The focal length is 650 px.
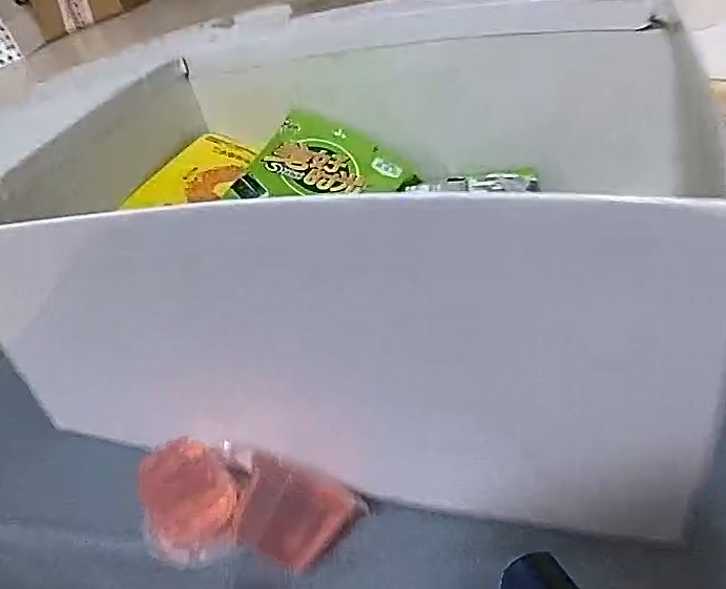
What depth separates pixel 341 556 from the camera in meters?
0.21

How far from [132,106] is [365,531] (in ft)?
0.86

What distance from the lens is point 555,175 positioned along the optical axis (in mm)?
335

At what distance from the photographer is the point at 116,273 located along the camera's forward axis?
192mm

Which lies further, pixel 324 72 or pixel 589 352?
pixel 324 72

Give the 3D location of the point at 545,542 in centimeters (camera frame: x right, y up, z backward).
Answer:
(6.2, -7.7, -19.4)

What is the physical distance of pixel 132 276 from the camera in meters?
0.19

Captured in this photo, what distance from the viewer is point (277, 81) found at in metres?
0.36

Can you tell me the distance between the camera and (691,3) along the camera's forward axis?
13.51 inches

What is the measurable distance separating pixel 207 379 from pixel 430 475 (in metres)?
0.08

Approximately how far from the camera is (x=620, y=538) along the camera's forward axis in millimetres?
187

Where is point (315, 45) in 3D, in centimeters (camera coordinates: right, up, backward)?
(-2.1, 13.8, -34.0)

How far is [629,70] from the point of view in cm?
28.5

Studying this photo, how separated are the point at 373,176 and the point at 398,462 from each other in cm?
16.7

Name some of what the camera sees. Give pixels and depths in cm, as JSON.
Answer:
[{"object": "yellow packet", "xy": [193, 175], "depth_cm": 36.0}, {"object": "white box", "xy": [398, 364], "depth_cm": 17.4}, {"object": "green packet", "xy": [330, 165], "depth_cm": 32.5}]

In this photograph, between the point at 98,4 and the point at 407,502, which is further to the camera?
the point at 98,4

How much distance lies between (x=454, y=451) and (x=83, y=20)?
0.75 metres

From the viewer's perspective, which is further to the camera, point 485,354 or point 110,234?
point 110,234
